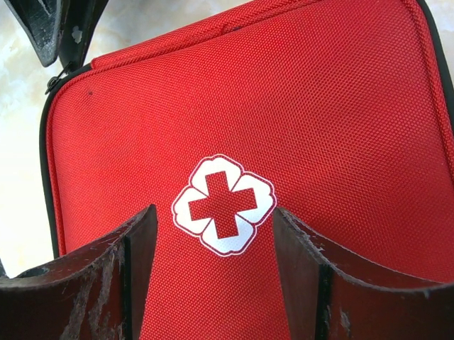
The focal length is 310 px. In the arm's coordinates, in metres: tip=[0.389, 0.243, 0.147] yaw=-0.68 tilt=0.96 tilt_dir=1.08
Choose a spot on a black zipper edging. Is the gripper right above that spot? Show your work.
Black zipper edging: pixel (54, 86)
Spot straight below the gripper: (231, 210)
Offset right in the picture ≈ -0.137 m
Offset up in the picture ≈ 0.088 m
Picture right, in the arm's axes = (cos(yaw), sin(yaw)) = (cos(-0.68), sin(-0.68)) = (0.778, -0.629)
Picture up, in the arm's axes = (-sin(yaw), cos(yaw)) = (0.629, 0.778)
Move = offset right · picture right + offset up · picture up = -0.137 · (0.778, -0.629) + 0.088 · (0.629, 0.778) = (-0.051, 0.155) m
Target = tip + move = (0.389, 0.243) + (-0.051, 0.155) = (0.338, 0.398) m
Distance to move = √((-0.051)² + 0.155²) = 0.163 m
Lined up (within 0.02 m)? 0.163 ≥ 0.02, so no
